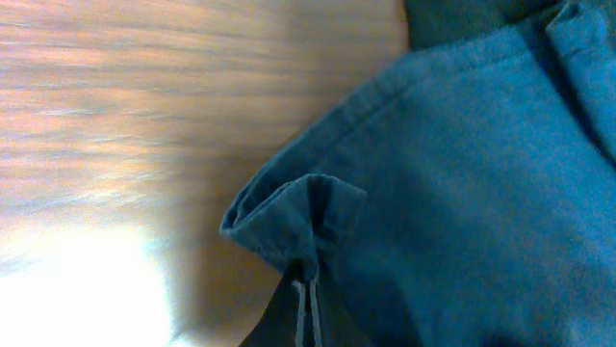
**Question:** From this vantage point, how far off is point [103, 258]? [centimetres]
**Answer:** It's roughly 10.2 cm from the lens.

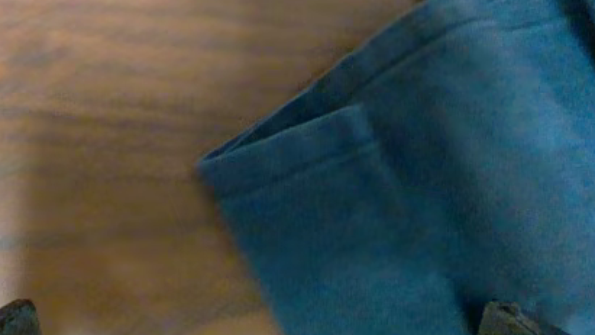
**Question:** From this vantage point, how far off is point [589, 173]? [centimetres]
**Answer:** It's roughly 15.9 cm from the lens.

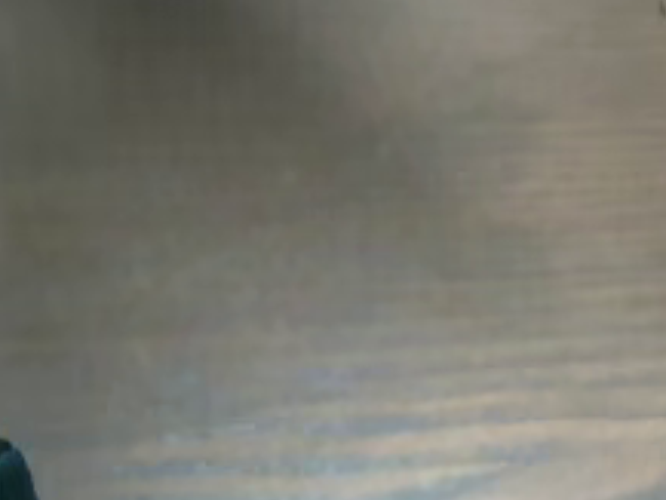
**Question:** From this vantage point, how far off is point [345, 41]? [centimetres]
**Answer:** It's roughly 31.0 cm from the lens.

